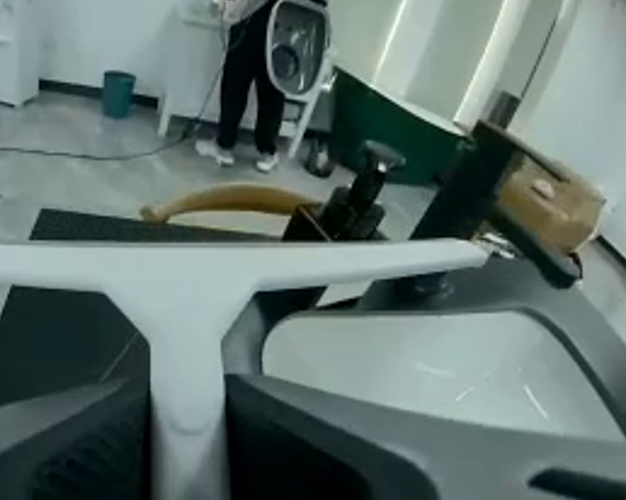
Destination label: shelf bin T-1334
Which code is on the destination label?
T-1334
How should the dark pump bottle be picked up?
Grip its body, keep it upright and avoid pressing the pump
Okay, the spot at 49,341 versus the point at 107,54: which one's closer to the camera? Reply in plain English.
The spot at 49,341, by the look of it.
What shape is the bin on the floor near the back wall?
Roughly cylindrical
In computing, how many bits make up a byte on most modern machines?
Eight bits
Tell me how far into the scene the point at 350,178 sits, measured from the camera. Reply in plain English.
Depth: 2599 mm.
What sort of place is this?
It is an indoor room with white walls and a shiny grey floor.
